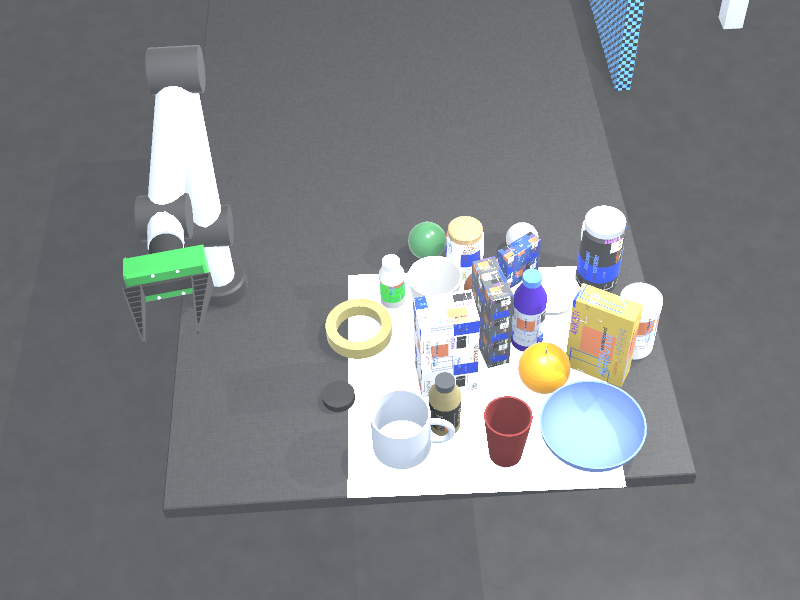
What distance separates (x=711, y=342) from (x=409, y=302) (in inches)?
49.61

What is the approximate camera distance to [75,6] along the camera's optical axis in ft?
12.900

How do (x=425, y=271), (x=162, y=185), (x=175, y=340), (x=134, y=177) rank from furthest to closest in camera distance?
(x=134, y=177) → (x=175, y=340) → (x=425, y=271) → (x=162, y=185)

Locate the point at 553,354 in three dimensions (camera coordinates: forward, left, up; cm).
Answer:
(173.0, -23.8, -8.4)

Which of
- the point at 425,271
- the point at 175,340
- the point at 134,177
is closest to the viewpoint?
the point at 425,271

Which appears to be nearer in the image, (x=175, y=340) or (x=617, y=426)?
(x=617, y=426)

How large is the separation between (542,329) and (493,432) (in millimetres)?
256

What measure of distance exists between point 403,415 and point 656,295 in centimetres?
43.6

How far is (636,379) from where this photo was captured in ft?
5.858

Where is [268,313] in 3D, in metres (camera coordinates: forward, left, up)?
(1.898, 0.223, -0.023)

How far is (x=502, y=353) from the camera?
70.44 inches

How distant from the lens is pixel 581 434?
5.631ft

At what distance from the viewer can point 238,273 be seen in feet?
6.274

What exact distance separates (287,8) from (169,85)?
0.945 m

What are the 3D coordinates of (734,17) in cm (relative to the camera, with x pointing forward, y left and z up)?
(369.5, -110.7, 93.5)

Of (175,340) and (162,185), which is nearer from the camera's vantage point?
(162,185)

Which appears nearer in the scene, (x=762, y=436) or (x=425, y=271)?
(x=425, y=271)

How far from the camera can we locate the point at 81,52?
12.332ft

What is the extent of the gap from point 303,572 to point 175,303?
2.916ft

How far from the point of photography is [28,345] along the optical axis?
294.4 cm

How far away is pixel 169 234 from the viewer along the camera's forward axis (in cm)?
158.5

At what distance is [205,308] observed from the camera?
149.3 cm

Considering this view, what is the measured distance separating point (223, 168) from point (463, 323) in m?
0.711
